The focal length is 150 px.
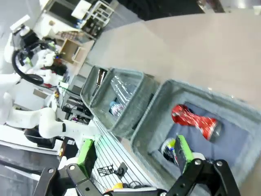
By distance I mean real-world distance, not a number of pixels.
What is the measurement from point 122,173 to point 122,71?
0.49m

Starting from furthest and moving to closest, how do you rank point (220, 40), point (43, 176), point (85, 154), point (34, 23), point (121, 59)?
point (34, 23)
point (121, 59)
point (220, 40)
point (85, 154)
point (43, 176)

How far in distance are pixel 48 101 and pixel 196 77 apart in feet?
10.66

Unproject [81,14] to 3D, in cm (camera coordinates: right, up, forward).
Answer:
(-194.9, 336.3, 486.2)

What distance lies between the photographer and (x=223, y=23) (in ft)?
1.23

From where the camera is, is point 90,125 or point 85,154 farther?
point 90,125

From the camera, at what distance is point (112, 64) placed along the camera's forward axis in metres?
0.88

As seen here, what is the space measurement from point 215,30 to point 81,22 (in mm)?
5750

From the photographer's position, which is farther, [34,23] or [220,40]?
[34,23]

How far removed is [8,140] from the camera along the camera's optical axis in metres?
2.62

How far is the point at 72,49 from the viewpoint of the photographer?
8.132 feet

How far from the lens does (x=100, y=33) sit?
5.35m

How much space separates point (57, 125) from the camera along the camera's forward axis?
0.87 m

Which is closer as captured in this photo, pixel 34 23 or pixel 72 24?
pixel 34 23

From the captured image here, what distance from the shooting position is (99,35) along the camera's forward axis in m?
5.37

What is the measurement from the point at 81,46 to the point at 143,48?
2185mm

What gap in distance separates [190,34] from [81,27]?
219.89 inches

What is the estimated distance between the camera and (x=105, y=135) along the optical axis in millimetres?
924

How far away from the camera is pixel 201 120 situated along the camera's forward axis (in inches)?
11.85

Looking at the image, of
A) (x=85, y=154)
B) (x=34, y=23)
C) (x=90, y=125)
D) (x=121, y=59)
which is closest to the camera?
(x=85, y=154)

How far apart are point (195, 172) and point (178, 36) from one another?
548 millimetres

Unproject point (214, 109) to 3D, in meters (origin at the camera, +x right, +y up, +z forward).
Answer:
(0.201, -0.019, 0.321)

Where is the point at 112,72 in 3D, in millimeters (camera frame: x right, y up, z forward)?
(-89, 134, 681)
